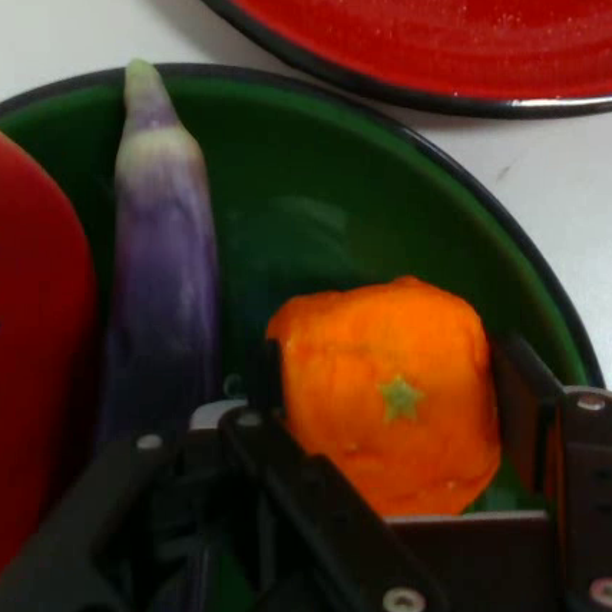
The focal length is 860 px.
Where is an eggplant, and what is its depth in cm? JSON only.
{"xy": [162, 297], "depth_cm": 20.0}
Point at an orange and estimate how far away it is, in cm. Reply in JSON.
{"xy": [389, 412], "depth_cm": 17.8}
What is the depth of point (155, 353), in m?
0.200
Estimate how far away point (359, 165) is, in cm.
22.5
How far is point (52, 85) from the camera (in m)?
0.214
